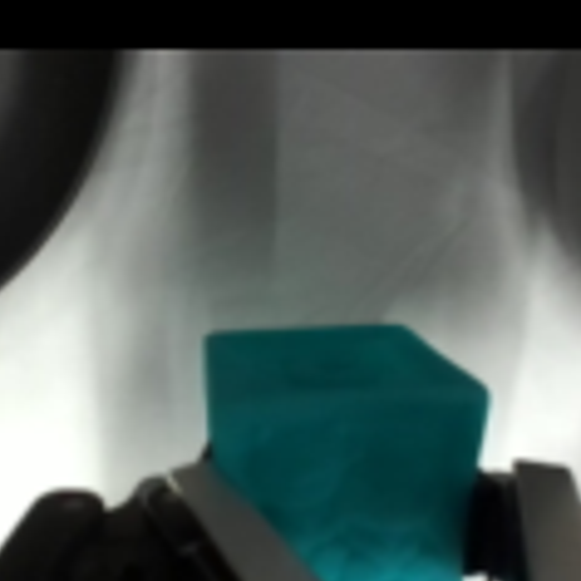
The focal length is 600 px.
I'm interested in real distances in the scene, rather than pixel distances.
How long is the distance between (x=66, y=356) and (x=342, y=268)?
102mm

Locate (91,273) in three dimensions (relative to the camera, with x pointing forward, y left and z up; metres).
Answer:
(0.200, 0.069, 0.006)

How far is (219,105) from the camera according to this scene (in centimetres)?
19.7

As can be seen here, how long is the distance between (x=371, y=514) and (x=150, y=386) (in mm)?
115

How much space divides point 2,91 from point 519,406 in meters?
0.21

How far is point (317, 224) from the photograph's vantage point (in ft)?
0.69

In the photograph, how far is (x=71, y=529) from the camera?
92mm

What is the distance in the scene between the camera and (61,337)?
203 millimetres

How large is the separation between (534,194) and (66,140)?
15.1 cm

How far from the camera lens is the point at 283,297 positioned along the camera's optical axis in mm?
211

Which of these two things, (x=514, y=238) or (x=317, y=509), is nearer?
(x=317, y=509)

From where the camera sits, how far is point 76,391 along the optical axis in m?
0.21

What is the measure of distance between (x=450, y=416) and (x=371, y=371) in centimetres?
1.8

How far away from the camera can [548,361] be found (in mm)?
230

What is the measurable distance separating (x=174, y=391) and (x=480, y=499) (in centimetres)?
12.0

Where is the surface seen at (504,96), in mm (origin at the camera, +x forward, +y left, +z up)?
(210, -66, 60)

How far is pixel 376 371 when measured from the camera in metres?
0.13

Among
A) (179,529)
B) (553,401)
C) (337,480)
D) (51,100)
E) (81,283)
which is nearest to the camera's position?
(179,529)

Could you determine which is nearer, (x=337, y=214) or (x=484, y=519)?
(x=484, y=519)

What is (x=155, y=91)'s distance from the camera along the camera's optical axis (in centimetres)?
19.3

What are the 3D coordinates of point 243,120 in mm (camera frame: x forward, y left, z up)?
(199, 16, 54)

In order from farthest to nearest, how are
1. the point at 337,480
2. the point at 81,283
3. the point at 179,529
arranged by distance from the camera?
the point at 81,283, the point at 337,480, the point at 179,529

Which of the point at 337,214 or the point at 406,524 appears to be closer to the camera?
the point at 406,524
